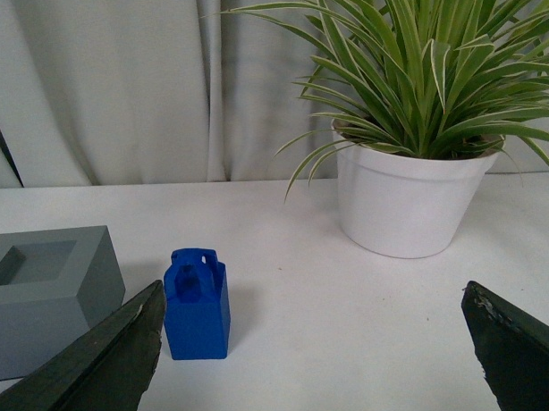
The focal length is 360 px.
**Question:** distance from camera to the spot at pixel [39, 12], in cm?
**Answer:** 43.8

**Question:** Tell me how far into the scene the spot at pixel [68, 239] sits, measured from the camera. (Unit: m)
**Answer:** 0.306

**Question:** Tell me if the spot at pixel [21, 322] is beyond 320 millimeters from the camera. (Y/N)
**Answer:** N.

